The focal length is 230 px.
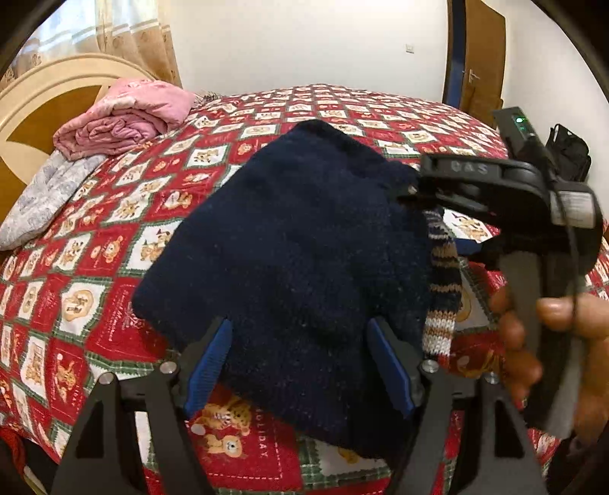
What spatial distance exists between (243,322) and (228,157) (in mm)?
354

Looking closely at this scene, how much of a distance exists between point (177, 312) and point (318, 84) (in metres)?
1.484

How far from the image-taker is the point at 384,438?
8.8 cm

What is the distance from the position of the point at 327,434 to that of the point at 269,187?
182 millimetres

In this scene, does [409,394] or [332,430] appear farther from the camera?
[332,430]

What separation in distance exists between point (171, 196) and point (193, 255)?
0.197m

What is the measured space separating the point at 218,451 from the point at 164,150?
1.920 ft

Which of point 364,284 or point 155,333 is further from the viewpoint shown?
point 155,333

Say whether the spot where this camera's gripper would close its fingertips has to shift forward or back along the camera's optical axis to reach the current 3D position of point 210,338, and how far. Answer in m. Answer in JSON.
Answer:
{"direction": "back", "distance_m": 0.042}

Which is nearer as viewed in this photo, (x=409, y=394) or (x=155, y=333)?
(x=409, y=394)

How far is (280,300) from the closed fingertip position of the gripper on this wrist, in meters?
0.015

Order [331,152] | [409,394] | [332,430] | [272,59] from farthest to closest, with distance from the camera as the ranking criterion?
[272,59], [331,152], [332,430], [409,394]

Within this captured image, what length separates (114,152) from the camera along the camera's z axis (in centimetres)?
51.7

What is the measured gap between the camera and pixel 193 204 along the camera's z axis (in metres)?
0.279

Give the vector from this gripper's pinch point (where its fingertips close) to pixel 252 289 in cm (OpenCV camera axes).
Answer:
(-2.6, -1.7, 0.6)

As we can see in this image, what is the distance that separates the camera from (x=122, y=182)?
1.230 ft

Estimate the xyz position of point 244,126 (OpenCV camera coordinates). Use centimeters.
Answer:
(-13.2, -33.0, 50.0)

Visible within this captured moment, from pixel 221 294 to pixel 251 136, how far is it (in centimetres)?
41.1

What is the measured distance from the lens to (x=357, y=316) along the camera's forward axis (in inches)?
4.86

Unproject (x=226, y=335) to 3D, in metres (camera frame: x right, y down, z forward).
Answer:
(-0.034, 0.036, 0.103)

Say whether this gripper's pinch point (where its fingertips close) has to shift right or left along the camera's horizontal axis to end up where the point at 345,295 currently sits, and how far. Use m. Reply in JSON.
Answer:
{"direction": "right", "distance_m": 0.027}

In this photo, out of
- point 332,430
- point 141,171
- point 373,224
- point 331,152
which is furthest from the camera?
point 141,171

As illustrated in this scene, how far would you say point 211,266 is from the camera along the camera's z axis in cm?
14.7

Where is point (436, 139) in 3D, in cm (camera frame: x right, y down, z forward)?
(34.0, -29.4, 44.0)

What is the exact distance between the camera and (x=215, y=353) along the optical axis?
3.41 inches

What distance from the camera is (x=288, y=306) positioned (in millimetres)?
129

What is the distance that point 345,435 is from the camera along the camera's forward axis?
0.096 m
